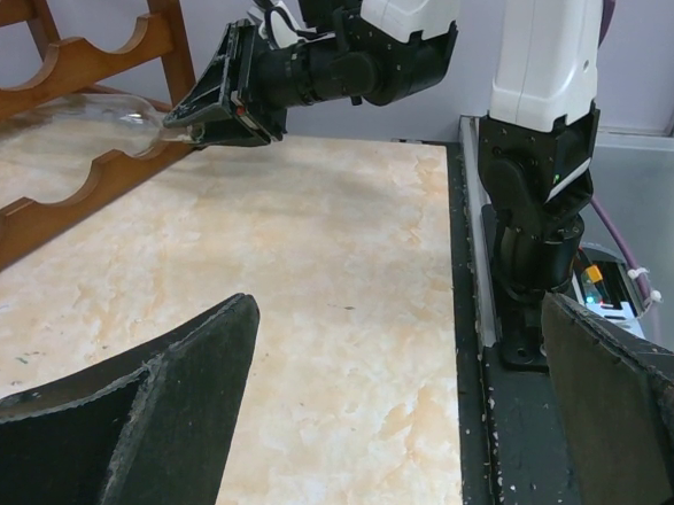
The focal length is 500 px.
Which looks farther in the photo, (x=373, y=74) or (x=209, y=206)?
(x=209, y=206)

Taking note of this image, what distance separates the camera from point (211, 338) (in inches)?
4.71

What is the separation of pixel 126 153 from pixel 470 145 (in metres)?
0.391

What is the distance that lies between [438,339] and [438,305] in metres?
0.036

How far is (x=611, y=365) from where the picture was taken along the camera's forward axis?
0.310ft

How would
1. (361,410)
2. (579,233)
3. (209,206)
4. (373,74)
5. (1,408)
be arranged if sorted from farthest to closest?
(209,206), (373,74), (579,233), (361,410), (1,408)

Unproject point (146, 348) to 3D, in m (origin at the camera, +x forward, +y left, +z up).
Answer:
(0.107, 0.039, -0.020)

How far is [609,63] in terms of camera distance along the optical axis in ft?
1.926

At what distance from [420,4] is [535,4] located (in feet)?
0.312

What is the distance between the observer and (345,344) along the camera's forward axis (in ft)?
1.247

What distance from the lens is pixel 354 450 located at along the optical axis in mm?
316

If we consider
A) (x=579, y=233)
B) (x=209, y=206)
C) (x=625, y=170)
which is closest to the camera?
(x=579, y=233)

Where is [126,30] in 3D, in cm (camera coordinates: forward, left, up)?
(66.8, 26.9, 28.7)

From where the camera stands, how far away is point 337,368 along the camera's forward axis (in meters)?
0.363

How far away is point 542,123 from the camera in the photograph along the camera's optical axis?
0.307 m

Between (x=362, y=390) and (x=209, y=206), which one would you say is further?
(x=209, y=206)

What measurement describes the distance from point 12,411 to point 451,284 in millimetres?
382

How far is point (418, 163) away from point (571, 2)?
0.310 metres

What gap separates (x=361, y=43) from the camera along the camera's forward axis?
15.48 inches

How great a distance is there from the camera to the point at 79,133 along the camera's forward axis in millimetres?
641

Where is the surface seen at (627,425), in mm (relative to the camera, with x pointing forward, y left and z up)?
(88, -55, -33)

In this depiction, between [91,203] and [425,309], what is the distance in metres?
0.339

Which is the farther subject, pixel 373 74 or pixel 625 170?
pixel 625 170
